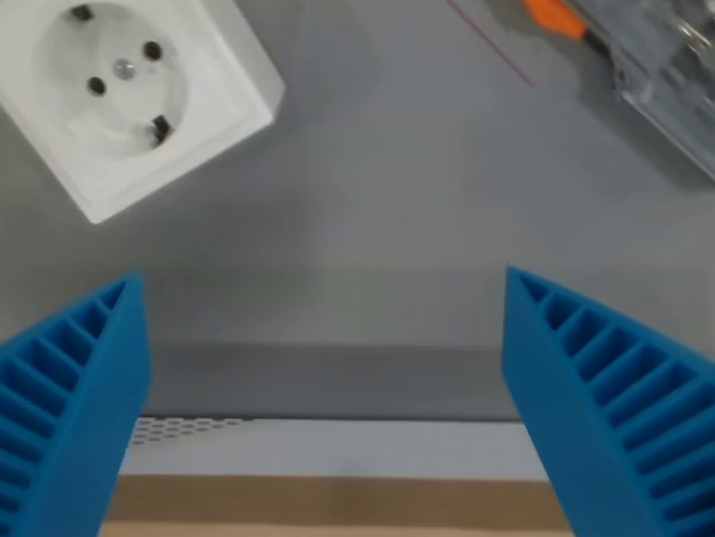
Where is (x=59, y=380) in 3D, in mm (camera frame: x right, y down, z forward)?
(-41, 15, 123)

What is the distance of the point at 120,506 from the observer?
11.22 inches

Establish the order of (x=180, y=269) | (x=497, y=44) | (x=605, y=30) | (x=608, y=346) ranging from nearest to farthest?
(x=608, y=346), (x=605, y=30), (x=497, y=44), (x=180, y=269)

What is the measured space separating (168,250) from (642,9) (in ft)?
0.54

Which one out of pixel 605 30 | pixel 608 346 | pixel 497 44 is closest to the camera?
pixel 608 346

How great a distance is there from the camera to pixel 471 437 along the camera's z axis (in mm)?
326

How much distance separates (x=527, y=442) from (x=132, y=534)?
0.460ft

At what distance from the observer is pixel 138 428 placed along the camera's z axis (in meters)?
0.32

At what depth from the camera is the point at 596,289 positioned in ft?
1.04

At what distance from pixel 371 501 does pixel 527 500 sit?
51 millimetres

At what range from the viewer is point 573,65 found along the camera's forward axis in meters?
0.28

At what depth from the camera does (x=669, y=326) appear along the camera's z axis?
1.062 feet

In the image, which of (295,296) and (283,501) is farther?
(295,296)

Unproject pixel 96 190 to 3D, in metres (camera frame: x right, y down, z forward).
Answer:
(-0.071, -0.021, 0.245)

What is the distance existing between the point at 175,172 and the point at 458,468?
0.14 metres

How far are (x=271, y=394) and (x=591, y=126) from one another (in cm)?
14.5

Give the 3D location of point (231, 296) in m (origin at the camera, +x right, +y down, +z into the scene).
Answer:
(-0.044, 0.010, 0.314)

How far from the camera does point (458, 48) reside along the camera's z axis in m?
0.28

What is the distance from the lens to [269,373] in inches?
12.87

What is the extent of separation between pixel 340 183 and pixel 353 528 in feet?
0.36

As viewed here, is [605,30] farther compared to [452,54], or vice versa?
[452,54]

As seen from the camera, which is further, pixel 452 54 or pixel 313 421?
pixel 313 421

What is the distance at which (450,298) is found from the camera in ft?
1.04
